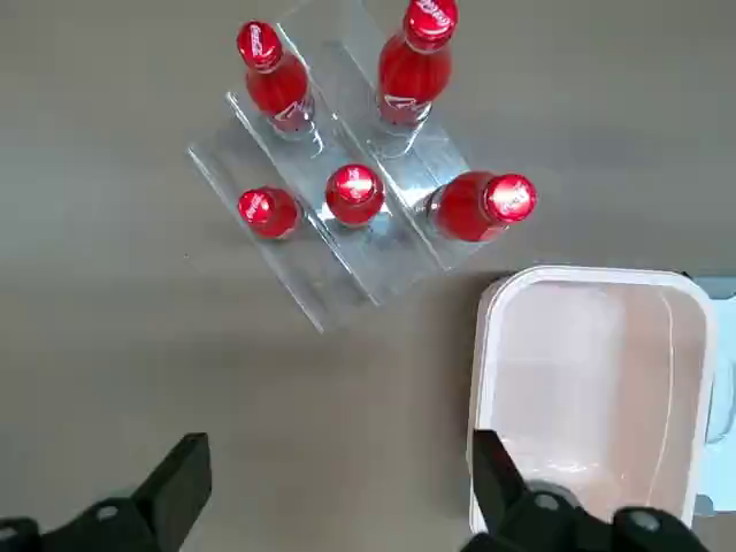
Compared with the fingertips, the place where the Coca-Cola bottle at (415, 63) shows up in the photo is higher.
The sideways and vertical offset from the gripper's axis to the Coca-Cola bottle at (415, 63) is 3.7 centimetres right and 17.5 centimetres up.
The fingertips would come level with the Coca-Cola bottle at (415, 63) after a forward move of 14.7 centimetres.
